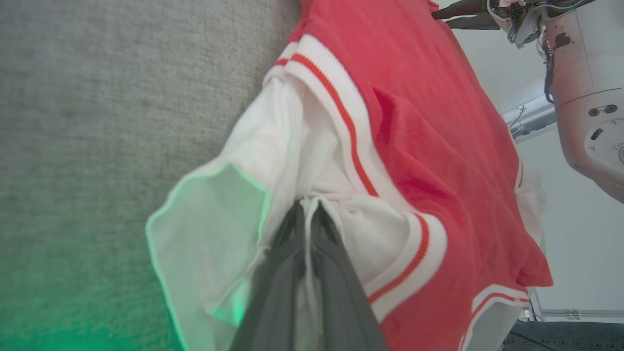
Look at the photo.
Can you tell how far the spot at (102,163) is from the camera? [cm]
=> 5.3 cm.
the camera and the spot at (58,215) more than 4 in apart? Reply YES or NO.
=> NO.
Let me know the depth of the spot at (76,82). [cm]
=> 5.2 cm.
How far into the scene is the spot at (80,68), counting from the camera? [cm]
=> 5.3 cm.
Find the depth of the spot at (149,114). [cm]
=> 6.0 cm.
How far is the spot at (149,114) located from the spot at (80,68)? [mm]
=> 17 mm.
